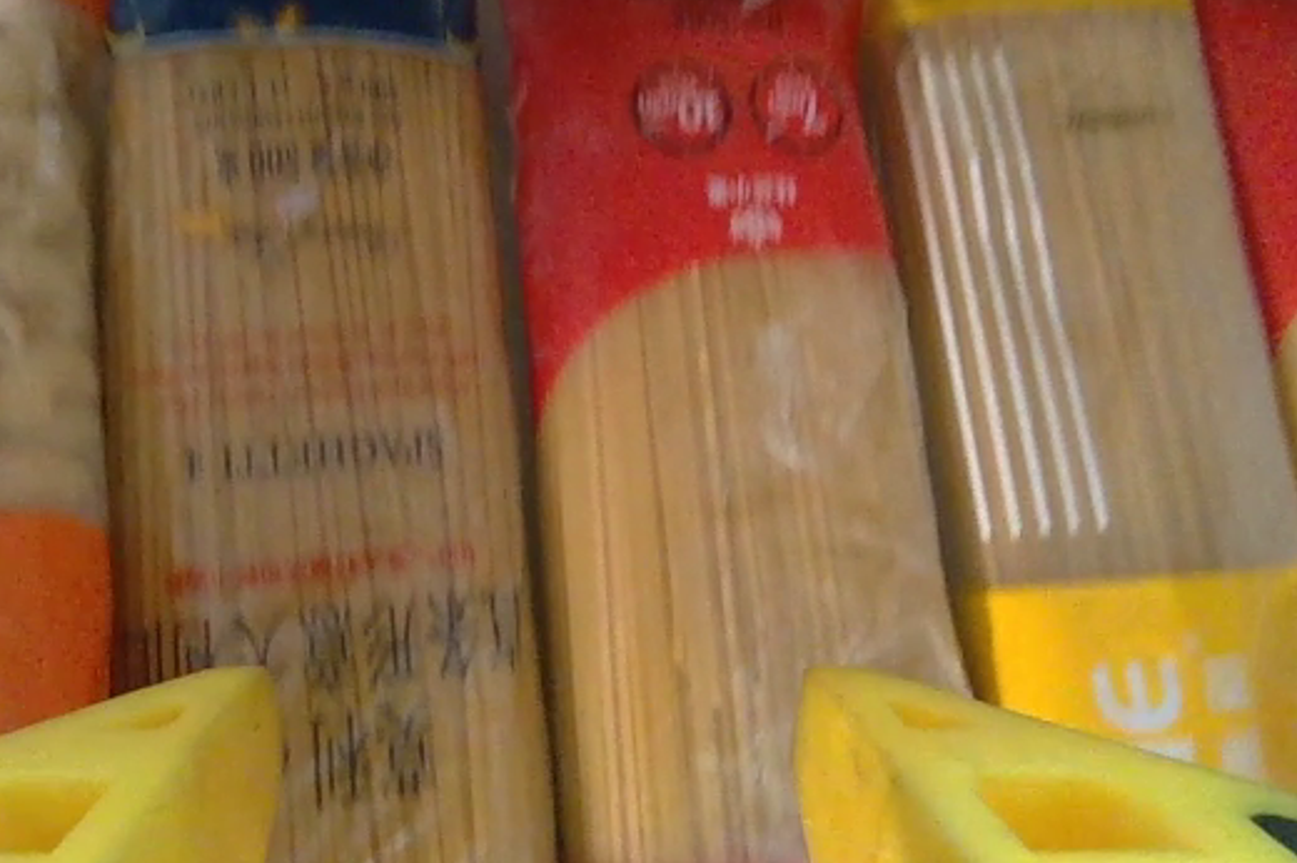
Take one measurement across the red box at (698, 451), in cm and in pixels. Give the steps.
Actual size ≈ 7.8 cm
Endpoints: (536, 468), (921, 430)
Apparent size = sqrt((921 - 536)^2 + (468 - 430)^2) = 387 px
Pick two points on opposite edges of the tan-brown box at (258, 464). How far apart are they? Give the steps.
Actual size ≈ 7.5 cm
Endpoints: (109, 476), (520, 444)
Apparent size = sqrt((520 - 109)^2 + (476 - 444)^2) = 412 px
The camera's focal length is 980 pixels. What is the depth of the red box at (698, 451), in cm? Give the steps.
Distance = focal length * actual size / apparent size = 980 * 7.8 / 387 = 19.8 cm
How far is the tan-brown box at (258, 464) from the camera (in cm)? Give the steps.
Distance = focal length * actual size / apparent size = 980 * 7.5 / 412 = 17.8 cm
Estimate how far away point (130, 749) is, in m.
0.072
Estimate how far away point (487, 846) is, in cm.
16.4
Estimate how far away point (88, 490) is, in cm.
16.5
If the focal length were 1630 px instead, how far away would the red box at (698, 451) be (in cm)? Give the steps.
Distance = focal length * actual size / apparent size = 1630 * 7.8 / 387 = 32.9 cm
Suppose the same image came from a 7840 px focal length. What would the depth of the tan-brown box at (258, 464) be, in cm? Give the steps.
Distance = focal length * actual size / apparent size = 7840 * 7.5 / 412 = 142.7 cm
